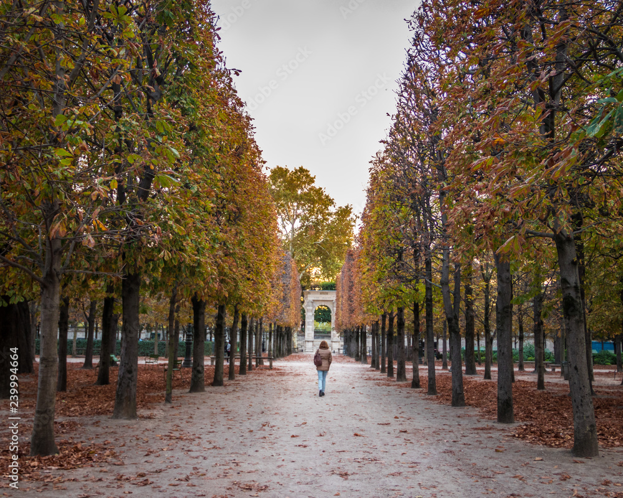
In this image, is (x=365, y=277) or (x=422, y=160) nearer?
(x=422, y=160)

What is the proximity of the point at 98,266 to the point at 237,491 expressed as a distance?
22.2 feet

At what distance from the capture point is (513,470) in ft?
23.8

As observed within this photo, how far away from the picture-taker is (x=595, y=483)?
6.50 m

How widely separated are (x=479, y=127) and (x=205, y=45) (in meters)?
8.66

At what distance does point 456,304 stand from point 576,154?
13.0 m

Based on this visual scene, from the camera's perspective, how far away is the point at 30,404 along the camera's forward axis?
1378 cm

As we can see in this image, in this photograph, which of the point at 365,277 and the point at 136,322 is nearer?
the point at 136,322

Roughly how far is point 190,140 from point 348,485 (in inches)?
370

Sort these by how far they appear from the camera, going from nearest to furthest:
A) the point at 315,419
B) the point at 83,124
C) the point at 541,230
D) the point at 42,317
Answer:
the point at 83,124 → the point at 42,317 → the point at 541,230 → the point at 315,419

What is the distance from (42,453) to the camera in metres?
7.54

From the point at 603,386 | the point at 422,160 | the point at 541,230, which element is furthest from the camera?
the point at 603,386

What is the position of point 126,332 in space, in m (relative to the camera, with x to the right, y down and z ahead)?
(-4.13, 1.86, 11.68)

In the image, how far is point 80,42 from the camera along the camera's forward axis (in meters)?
9.41

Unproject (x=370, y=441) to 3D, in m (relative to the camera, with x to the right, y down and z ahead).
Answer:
(1.08, 3.54, 9.59)

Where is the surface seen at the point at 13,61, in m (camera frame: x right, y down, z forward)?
(-3.48, -2.19, 6.09)

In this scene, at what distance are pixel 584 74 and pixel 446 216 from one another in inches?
233

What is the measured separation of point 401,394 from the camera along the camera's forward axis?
1883cm

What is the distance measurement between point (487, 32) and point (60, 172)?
6704 mm

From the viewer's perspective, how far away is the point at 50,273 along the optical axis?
25.3ft

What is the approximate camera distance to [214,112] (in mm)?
13734

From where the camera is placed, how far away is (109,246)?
1070cm

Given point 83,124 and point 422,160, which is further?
point 422,160
